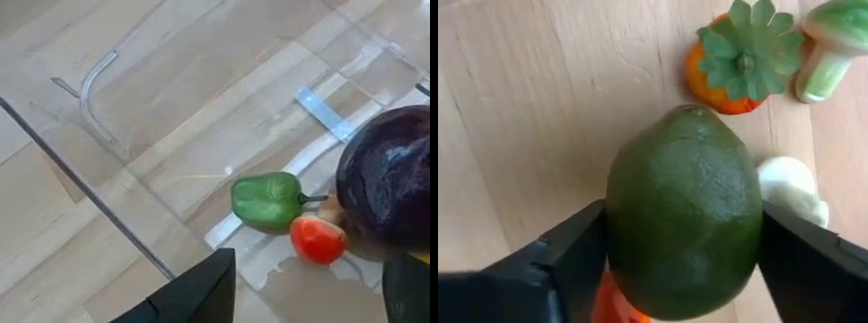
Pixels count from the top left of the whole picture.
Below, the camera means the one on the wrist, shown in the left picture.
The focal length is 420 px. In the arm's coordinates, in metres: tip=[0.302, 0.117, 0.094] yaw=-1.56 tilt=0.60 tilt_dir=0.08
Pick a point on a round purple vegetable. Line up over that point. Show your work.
Round purple vegetable: at (419, 175)
Going straight down, the gripper lands at: (301, 289)
Offset right in the image ≈ 0.045 m
Offset up in the image ≈ 0.041 m
Image right, in the arm's axes = (cos(yaw), sin(yaw)) = (cos(-1.56), sin(-1.56)) = (0.011, -1.000)
Image up, in the arm's axes = (-sin(yaw), cos(yaw)) = (1.000, 0.011)
Move = offset right × image right + offset up × image up = 0.045 × (0.011, -1.000) + 0.041 × (1.000, 0.011) = (0.041, -0.045) m
New position = tip + move = (0.302, 0.117) + (0.041, -0.045) = (0.343, 0.072) m
Distance to move = √(0.041² + (-0.045)²) = 0.061 m
Lined up already (within 0.02 m)? 0.061 ≥ 0.02, so no
